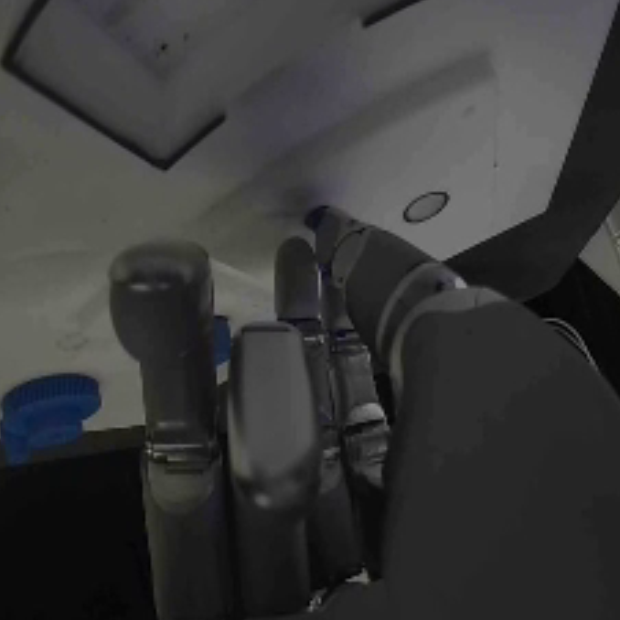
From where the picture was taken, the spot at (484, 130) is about 0.122 m away.
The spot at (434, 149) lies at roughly 0.127 m from the camera.
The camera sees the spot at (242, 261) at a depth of 0.160 m.
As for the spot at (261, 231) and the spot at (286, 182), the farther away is the spot at (261, 231).
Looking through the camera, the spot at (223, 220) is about 0.132 m away.
